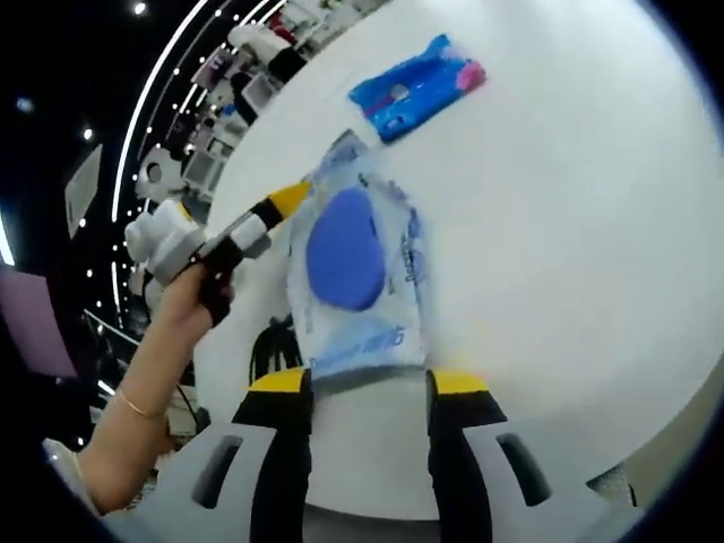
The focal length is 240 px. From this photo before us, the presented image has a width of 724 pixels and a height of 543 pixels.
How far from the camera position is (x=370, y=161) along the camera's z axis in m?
0.198

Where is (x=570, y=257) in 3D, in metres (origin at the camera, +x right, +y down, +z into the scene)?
(0.107, -0.005, 0.092)

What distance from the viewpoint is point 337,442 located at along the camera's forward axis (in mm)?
151

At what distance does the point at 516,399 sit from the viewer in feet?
0.299

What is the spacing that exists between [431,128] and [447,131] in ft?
0.059

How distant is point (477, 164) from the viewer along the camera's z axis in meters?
0.142

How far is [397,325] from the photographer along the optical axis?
5.29 inches

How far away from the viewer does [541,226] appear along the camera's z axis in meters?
0.107

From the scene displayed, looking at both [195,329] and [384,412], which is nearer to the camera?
[384,412]

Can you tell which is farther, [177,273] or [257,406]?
[177,273]

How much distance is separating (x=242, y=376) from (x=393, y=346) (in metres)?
0.257

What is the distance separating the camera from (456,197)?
0.147 meters

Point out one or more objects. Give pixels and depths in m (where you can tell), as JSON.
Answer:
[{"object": "pouch", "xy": [358, 283], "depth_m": 0.167}, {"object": "black cable", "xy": [266, 345]}, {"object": "table", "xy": [566, 225], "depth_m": 0.097}, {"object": "blue packet", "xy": [413, 79], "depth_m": 0.185}]

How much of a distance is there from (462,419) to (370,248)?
5.03 inches

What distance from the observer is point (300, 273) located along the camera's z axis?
21.5cm

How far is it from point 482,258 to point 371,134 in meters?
0.181

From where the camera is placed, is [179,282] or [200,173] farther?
[200,173]

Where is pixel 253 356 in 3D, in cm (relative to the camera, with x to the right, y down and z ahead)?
(-12.9, 10.3, 23.9)
